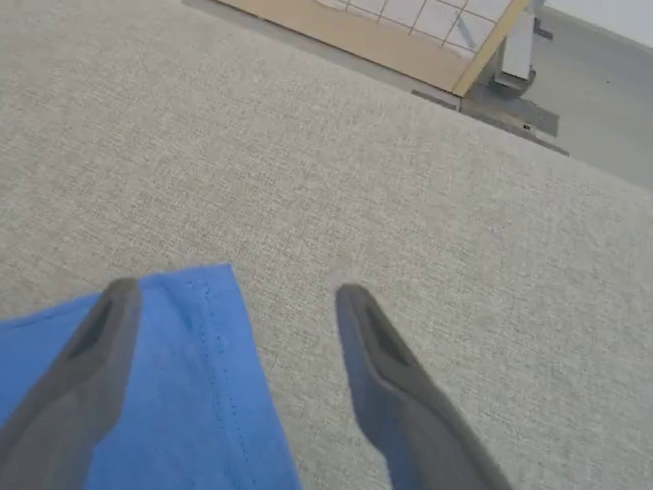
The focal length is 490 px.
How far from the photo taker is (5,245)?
150 mm

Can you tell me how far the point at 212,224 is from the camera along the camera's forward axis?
0.18m

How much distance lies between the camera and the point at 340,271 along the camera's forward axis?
7.22 inches

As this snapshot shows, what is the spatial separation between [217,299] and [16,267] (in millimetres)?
70

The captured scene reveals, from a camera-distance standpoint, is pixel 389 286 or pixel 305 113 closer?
pixel 389 286

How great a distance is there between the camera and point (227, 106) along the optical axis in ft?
0.68

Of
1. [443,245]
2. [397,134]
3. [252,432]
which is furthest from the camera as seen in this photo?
[397,134]

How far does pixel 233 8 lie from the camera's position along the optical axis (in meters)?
0.70

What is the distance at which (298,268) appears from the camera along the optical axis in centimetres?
17.9

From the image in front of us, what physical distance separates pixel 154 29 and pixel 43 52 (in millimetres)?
53

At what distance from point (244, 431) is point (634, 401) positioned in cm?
13.7

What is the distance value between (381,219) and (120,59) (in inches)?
5.21

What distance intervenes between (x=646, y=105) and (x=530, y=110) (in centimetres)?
19.5

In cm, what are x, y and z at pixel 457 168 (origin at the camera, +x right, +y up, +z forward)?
(5.3, 3.2, 22.5)

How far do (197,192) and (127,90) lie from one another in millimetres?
60

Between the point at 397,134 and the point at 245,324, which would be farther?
the point at 397,134

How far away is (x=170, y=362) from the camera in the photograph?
14.9 cm

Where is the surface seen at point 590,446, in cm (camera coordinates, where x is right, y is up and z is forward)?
(8.4, -6.6, 18.0)

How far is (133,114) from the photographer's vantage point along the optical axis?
0.19 metres

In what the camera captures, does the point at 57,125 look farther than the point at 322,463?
Yes

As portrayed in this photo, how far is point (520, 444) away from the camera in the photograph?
0.565ft

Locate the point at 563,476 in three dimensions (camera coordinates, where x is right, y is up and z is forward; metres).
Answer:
(0.073, -0.073, 0.171)

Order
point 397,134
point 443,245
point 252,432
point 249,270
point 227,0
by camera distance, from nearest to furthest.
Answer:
point 252,432 < point 249,270 < point 443,245 < point 397,134 < point 227,0
